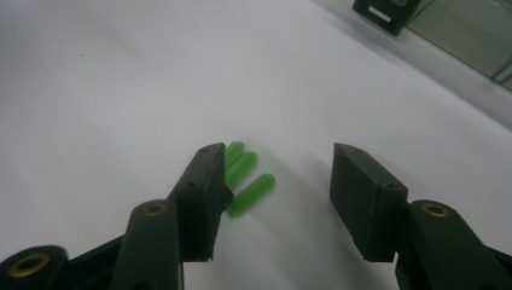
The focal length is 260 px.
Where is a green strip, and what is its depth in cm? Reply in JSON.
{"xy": [262, 184], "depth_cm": 11.8}
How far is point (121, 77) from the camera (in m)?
0.146
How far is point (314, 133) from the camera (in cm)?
12.3
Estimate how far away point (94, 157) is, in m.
0.132
